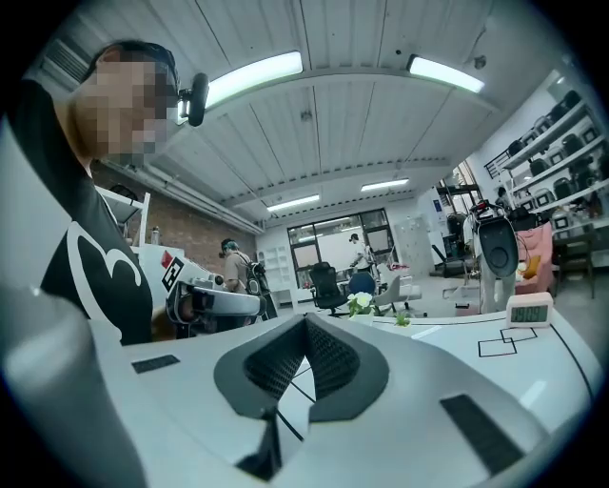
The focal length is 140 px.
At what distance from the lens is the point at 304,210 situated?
4537mm

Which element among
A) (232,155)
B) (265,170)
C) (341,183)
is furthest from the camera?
(341,183)

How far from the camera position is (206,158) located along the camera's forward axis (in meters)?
1.797

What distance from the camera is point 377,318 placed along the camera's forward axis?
22.04 inches

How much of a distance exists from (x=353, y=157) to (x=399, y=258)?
3.276 m

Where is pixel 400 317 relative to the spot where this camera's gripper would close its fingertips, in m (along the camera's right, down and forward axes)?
(0.321, 0.194, 0.285)

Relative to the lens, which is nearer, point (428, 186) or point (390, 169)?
point (390, 169)

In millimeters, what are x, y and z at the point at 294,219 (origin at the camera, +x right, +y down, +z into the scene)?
(-336, -757, 4618)

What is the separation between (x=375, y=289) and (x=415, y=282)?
2.266 meters

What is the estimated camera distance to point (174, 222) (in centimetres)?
184.0

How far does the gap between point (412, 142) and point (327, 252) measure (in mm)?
3564

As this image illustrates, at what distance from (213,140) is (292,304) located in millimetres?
4327

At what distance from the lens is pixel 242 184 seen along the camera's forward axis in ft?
8.784

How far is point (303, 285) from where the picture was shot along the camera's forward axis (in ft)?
14.127

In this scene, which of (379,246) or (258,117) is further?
(379,246)

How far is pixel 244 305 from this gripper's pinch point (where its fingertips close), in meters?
0.087

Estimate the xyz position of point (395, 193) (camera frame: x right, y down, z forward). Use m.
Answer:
(3.101, -1.712, 4.304)

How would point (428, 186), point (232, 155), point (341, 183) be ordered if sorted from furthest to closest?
1. point (428, 186)
2. point (341, 183)
3. point (232, 155)

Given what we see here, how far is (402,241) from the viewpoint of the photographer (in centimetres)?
386.9

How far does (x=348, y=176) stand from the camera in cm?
278.5

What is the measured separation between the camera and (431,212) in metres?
3.931

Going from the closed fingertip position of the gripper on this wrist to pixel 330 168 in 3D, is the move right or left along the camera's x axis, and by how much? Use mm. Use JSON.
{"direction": "right", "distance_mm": 533}

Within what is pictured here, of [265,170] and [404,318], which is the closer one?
[404,318]

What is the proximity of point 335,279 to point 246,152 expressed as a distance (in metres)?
2.651

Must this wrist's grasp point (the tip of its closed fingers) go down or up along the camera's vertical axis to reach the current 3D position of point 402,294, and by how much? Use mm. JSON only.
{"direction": "down", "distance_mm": 623}

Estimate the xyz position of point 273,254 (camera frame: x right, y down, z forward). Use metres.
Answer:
(-0.974, 0.344, 4.402)

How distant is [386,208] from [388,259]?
67.13 inches
